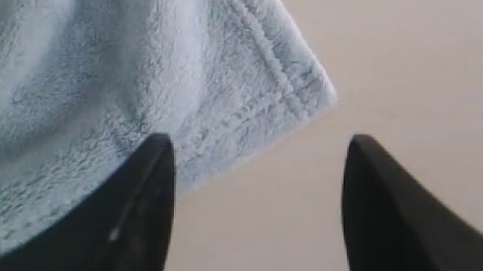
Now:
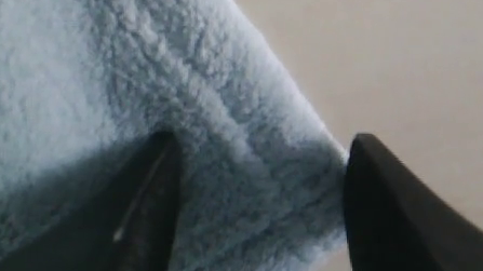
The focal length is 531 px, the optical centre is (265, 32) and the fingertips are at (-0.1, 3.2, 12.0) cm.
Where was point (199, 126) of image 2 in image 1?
[250, 39]
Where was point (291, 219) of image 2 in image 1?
[292, 95]
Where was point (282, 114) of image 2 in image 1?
[289, 37]
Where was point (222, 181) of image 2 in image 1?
[260, 71]
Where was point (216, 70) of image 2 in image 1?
[260, 11]
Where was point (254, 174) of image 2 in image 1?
[275, 68]
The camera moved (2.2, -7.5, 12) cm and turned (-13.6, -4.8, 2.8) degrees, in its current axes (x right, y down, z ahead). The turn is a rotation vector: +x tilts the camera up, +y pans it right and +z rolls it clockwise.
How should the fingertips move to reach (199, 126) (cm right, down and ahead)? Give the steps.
In image 1: (250, 39)
Lens distortion: small
Without the rotation = (250, 39) rotated by (13.6, 4.8, -2.8) degrees = (292, -90)
Disparity in y = -90 - 126 = -216 px
Pixels from centre = -90 - 32 = -122 px
Depth = (focal length * move down - pixels from centre * move ahead) / disparity = (531 * (-7.5) - (-122) * 12) / (-216) = (-3982.5 - (-1464)) / (-216) = -2518.5 / (-216) = 11.7 cm
Right of the camera = (x - centre x) * depth / focal length = (199 - 265) * 11.7 / 531 = -1.5 cm
Down from the camera = (y - centre y) * depth / focal length = (126 - 32) * 11.7 / 531 = 2.1 cm
Offset = (right, down, depth) - fingertips = (-1.5, 2.1, 11.7) - (-0.1, 3.2, 12.0) = (-1.4, -1.1, -0.3) cm
Between the fingers? maybe
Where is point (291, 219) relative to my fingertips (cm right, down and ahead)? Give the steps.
In image 1: (292, 95)
Lens distortion: small
Without the rotation = (292, 95) rotated by (13.6, 4.8, -2.8) degrees = (337, -34)
Disparity in y = -34 - 219 = -253 px
Pixels from centre = -34 - 32 = -66 px
Depth = (focal length * move down - pixels from centre * move ahead) / disparity = (531 * (-7.5) - (-66) * 12) / (-253) = (-3982.5 - (-792)) / (-253) = -3190.5 / (-253) = 12.6 cm
Right of the camera = (x - centre x) * depth / focal length = (291 - 265) * 12.6 / 531 = 0.6 cm
Down from the camera = (y - centre y) * depth / focal length = (219 - 32) * 12.6 / 531 = 4.4 cm
Offset = (right, down, depth) - fingertips = (0.6, 4.4, 12.6) - (-0.1, 3.2, 12.0) = (0.7, 1.2, 0.6) cm
Between the fingers? maybe
